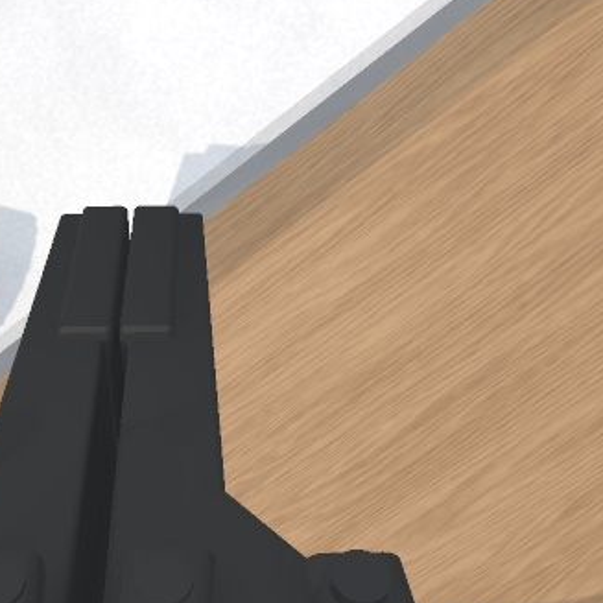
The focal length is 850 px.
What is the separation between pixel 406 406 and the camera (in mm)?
853

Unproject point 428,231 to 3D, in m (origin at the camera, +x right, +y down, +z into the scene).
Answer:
(0.123, -0.069, 0.838)

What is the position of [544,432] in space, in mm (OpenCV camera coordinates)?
(229, 122, 845)

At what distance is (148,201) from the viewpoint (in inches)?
5.16

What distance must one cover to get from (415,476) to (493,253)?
0.753 feet

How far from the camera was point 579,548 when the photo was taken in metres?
0.851

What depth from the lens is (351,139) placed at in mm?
837

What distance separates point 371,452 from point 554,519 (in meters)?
0.179

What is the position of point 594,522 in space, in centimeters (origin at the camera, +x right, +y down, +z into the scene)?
(27.3, 20.6, 84.8)

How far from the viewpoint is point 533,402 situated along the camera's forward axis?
0.844 m

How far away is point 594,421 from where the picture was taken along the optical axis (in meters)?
0.841

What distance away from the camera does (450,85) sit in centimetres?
82.6

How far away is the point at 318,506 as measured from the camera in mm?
868

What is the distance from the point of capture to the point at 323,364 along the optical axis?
0.856 m

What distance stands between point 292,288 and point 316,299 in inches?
1.03
